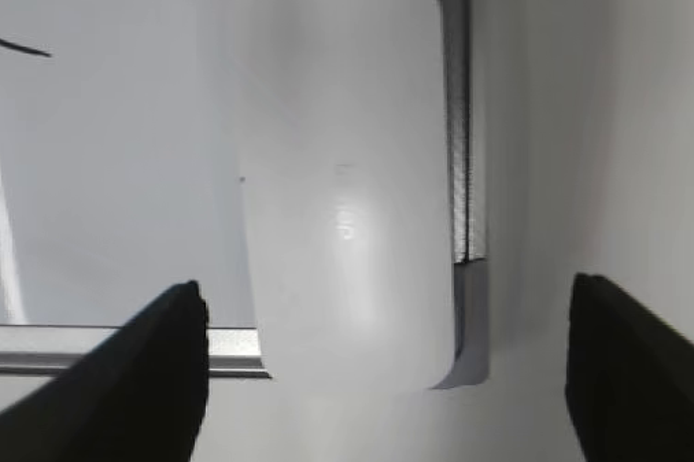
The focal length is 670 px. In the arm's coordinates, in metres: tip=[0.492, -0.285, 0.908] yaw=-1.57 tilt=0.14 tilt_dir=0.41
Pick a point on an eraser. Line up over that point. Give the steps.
Eraser: at (340, 174)
Spot straight below the gripper: (396, 178)
Offset right in the picture ≈ -0.017 m
Offset up in the picture ≈ 0.001 m
Picture right, in the arm's axes = (cos(yaw), sin(yaw)) = (cos(-1.57), sin(-1.57)) = (0.001, -1.000)
Picture up, in the arm's axes = (-sin(yaw), cos(yaw)) = (1.000, 0.001)
Move = offset right × picture right + offset up × picture up = -0.017 × (0.001, -1.000) + 0.001 × (1.000, 0.001) = (0.001, 0.017) m
Target = tip + move = (0.492, -0.285) + (0.001, 0.017) = (0.493, -0.268) m
Length of the move = √(0.001² + 0.017²) = 0.017 m
Lined up to begin with (within 0.02 m)? 0.017 < 0.02, so yes
